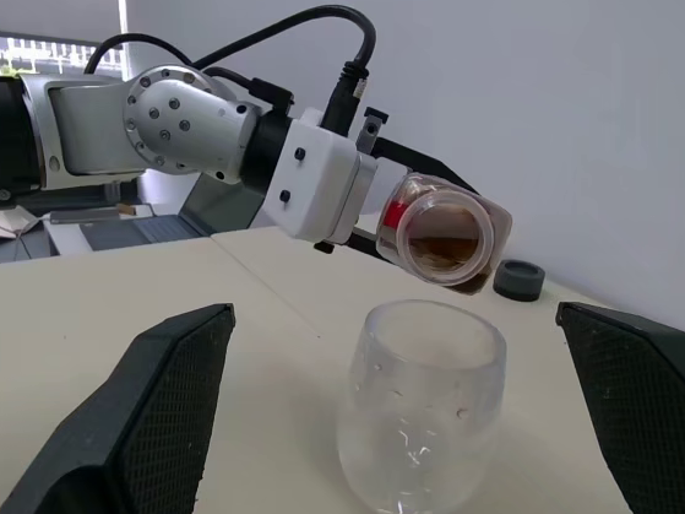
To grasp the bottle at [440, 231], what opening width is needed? It's about 0.056 m across.
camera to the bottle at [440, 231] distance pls Roughly 0.214 m.
